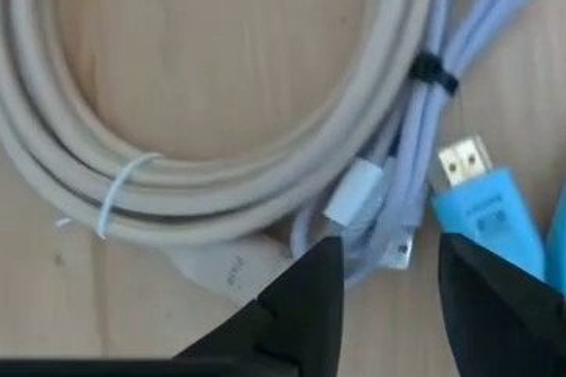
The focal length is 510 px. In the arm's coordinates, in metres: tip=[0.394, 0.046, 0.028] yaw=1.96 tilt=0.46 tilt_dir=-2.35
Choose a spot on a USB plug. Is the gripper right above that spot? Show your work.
USB plug: pixel (482, 202)
Spot straight below the gripper: (394, 247)
Offset right in the picture ≈ 0.020 m
Offset up in the picture ≈ 0.011 m
Picture right, in the arm's axes = (cos(yaw), sin(yaw)) = (cos(1.96), sin(1.96)) = (-0.379, 0.925)
Picture up, in the arm's axes = (-sin(yaw), cos(yaw)) = (-0.925, -0.379)
Move = offset right * picture right + offset up * picture up = 0.020 * (-0.379, 0.925) + 0.011 * (-0.925, -0.379) = (-0.018, 0.014) m
Goal = tip + move = (0.394, 0.046) + (-0.018, 0.014) = (0.376, 0.060) m
Length of the move = sqrt((-0.018)^2 + 0.014^2) = 0.023 m
Lined up (within 0.02 m)? 0.023 >= 0.02, so no
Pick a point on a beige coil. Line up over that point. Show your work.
Beige coil: pixel (175, 69)
Spot straight below the gripper: (394, 247)
Offset right in the picture ≈ -0.063 m
Offset up in the picture ≈ 0.049 m
Picture right, in the arm's axes = (cos(yaw), sin(yaw)) = (cos(1.96), sin(1.96)) = (-0.379, 0.925)
Picture up, in the arm's axes = (-sin(yaw), cos(yaw)) = (-0.925, -0.379)
Move = offset right * picture right + offset up * picture up = -0.063 * (-0.379, 0.925) + 0.049 * (-0.925, -0.379) = (-0.021, -0.077) m
Goal = tip + move = (0.394, 0.046) + (-0.021, -0.077) = (0.373, -0.031) m
Length of the move = sqrt((-0.021)^2 + (-0.077)^2) = 0.080 m
Lined up to begin with (within 0.02 m)? 0.080 >= 0.02, so no
